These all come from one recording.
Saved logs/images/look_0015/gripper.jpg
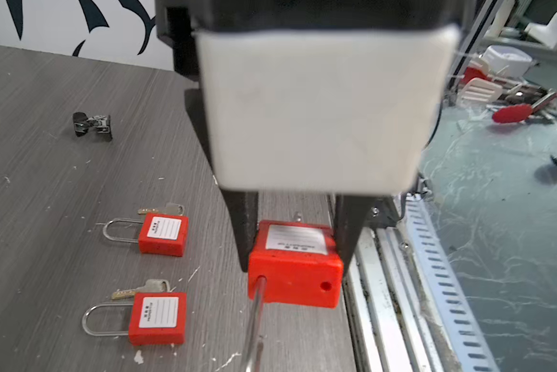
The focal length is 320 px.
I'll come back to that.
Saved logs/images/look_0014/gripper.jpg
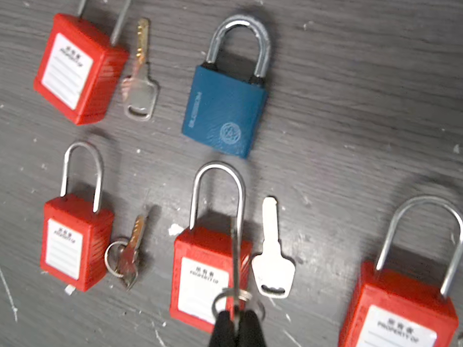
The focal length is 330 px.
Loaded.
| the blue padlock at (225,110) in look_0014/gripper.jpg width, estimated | 1.5 inches. |
